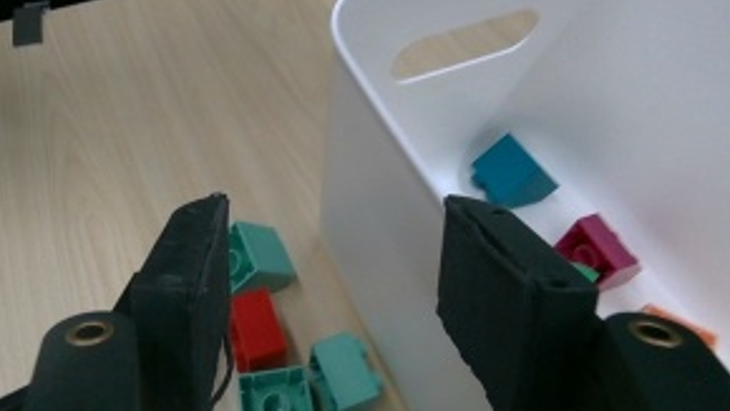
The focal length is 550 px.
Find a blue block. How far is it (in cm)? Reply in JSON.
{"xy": [514, 182], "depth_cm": 30.6}
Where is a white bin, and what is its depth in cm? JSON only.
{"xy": [655, 92], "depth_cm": 26.9}
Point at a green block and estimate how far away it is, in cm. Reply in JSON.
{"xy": [260, 268], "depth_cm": 26.8}
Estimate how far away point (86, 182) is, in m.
0.332
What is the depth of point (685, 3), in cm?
24.4
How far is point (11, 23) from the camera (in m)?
0.415
